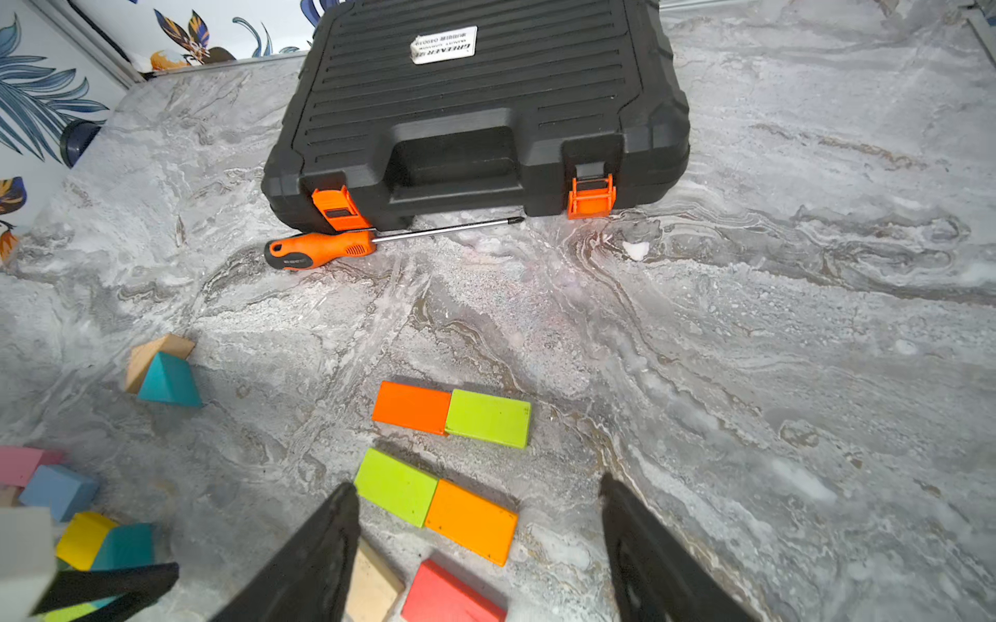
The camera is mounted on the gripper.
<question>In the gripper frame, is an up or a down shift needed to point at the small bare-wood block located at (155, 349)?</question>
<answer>The gripper should go down.</answer>
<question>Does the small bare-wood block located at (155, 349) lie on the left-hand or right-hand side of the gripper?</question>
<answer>Hmm, left.</answer>
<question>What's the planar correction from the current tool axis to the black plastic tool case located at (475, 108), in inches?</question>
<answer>Go 0.3 inches left and 3.7 inches up.</answer>
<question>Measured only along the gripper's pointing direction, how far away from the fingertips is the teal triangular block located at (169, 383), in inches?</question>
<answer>7.3 inches from the fingertips.</answer>
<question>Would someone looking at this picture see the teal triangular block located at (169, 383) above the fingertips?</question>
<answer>Yes.</answer>
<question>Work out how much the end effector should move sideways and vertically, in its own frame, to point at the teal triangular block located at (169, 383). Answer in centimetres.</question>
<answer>It's 28.3 centimetres left and 11.1 centimetres down.</answer>
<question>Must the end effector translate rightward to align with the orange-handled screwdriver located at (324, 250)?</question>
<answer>no</answer>
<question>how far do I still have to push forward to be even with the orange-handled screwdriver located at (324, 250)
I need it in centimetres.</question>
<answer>26.1 centimetres or so.</answer>
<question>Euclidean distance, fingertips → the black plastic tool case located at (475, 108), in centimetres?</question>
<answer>28.7 centimetres in a straight line.</answer>
